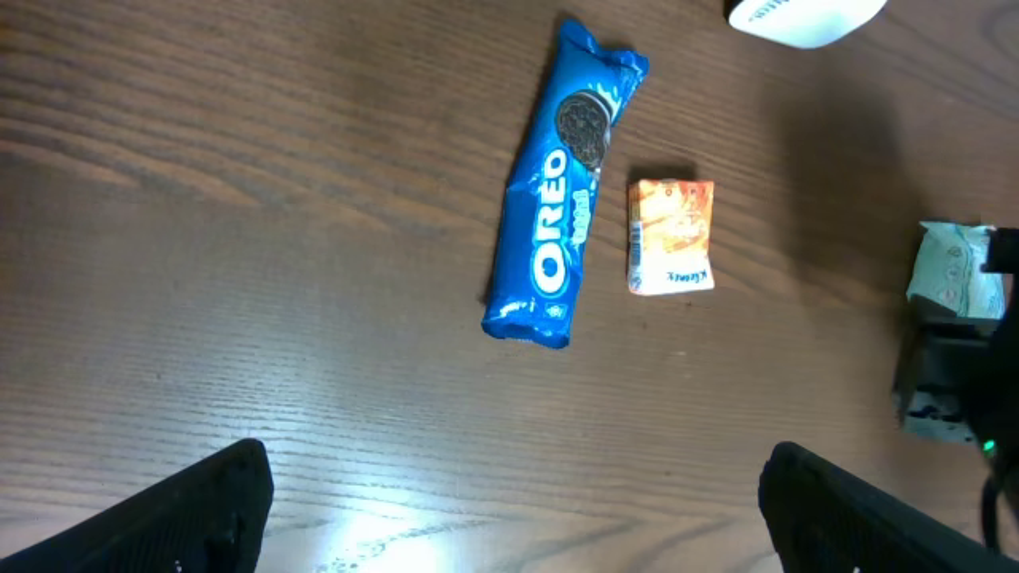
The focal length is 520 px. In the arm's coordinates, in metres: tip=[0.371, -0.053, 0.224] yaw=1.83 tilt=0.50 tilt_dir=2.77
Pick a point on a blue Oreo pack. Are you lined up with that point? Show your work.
Blue Oreo pack: at (596, 78)
Going straight down, the gripper lands at: (394, 320)
Error right in the image ≈ 0.114 m
Error up in the image ≈ 0.147 m
Image right, in the arm's axes = (cos(yaw), sin(yaw)) = (cos(1.83), sin(1.83)) = (-0.256, 0.967)
Image up, in the arm's axes = (-sin(yaw), cos(yaw)) = (-0.967, -0.256)
Move = error right × image right + error up × image up = 0.114 × (-0.256, 0.967) + 0.147 × (-0.967, -0.256) = (-0.171, 0.073) m
New position = tip + move = (0.371, -0.053) + (-0.171, 0.073) = (0.200, 0.020) m
Length of the move = √((-0.171)² + 0.073²) = 0.186 m
Lined up (within 0.02 m)? 0.186 ≥ 0.02, so no
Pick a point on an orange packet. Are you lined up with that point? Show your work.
Orange packet: at (671, 204)
Going straight down, the gripper lands at: (394, 320)
Error right in the image ≈ 0.170 m
Error up in the image ≈ 0.074 m
Image right, in the arm's axes = (cos(yaw), sin(yaw)) = (cos(1.83), sin(1.83)) = (-0.256, 0.967)
Image up, in the arm's axes = (-sin(yaw), cos(yaw)) = (-0.967, -0.256)
Move = error right × image right + error up × image up = 0.170 × (-0.256, 0.967) + 0.074 × (-0.967, -0.256) = (-0.115, 0.145) m
New position = tip + move = (0.371, -0.053) + (-0.115, 0.145) = (0.256, 0.092) m
Length of the move = √((-0.115)² + 0.145²) = 0.185 m
Lined up (within 0.02 m)? 0.185 ≥ 0.02, so no
